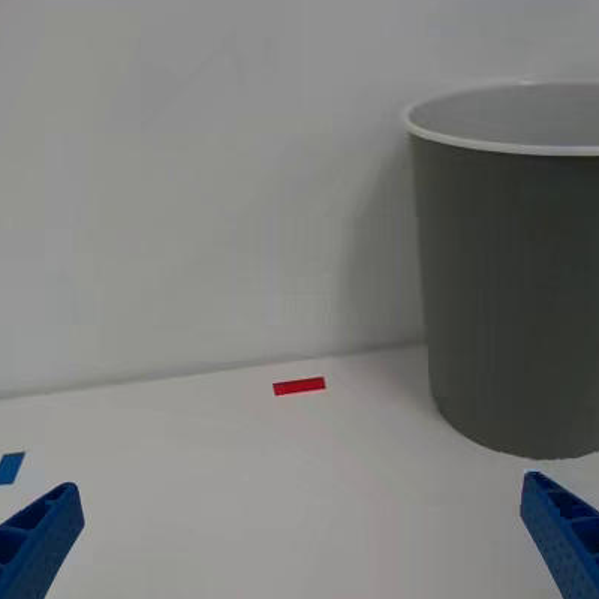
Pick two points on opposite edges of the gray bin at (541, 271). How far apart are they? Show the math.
Physical span ≈ 29.0 cm
Opposite edges: (536, 84), (536, 460)
Span in the image = 460 − 84 = 376 px
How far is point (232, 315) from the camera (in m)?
0.533
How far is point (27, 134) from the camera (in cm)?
43.1
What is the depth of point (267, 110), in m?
0.445
